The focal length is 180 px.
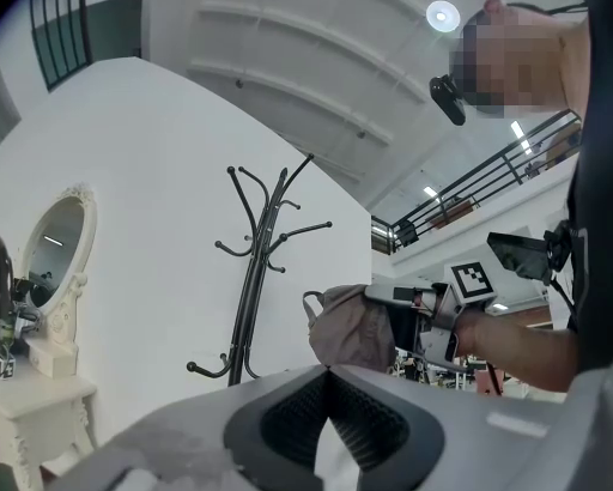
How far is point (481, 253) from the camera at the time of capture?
1813mm

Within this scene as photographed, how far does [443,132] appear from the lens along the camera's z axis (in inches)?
121.37

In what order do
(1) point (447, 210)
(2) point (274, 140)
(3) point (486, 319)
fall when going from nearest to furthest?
(3) point (486, 319) < (2) point (274, 140) < (1) point (447, 210)

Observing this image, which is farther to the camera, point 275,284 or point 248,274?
point 275,284

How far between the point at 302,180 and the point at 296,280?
0.69m

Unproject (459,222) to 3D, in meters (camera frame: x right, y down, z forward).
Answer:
(2.167, -0.404, 2.105)

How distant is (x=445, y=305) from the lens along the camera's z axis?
0.19 m

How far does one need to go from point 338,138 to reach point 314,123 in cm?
73.6

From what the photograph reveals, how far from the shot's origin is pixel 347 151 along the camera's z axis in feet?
15.95

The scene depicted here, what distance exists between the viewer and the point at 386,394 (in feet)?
0.18

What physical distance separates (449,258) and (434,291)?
268.5 cm

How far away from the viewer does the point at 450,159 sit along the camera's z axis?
3934 millimetres

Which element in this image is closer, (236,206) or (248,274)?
(248,274)

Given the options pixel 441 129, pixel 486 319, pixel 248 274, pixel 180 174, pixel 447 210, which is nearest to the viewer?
pixel 486 319

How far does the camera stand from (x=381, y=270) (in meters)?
3.07

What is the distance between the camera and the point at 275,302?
760 millimetres

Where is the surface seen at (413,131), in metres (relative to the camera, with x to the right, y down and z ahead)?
(2.577, -2.953, 3.777)

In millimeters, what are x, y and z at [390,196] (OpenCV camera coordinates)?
(2657, -1610, 5405)

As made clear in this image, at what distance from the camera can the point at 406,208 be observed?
568.1cm

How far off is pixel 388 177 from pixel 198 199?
15.836ft

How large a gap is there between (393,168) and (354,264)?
4.46 metres

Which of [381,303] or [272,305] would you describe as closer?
[381,303]

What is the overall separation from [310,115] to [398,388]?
5.41 meters
